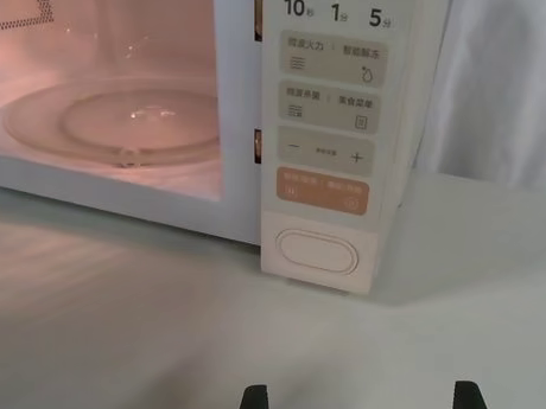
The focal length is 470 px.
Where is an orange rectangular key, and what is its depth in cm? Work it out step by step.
Location: (322, 190)
Edges: (277, 181), (367, 199)
Span in the image = √((367 − 277)² + (199 − 181)²) = 92 px
Real span ≈ 5.8 cm
Distance = focal length × real span ÷ span in the image = 470 × 5.8 ÷ 92 = 29.6 cm
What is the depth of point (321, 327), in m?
0.321
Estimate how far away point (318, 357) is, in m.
0.300
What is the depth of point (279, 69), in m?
0.260
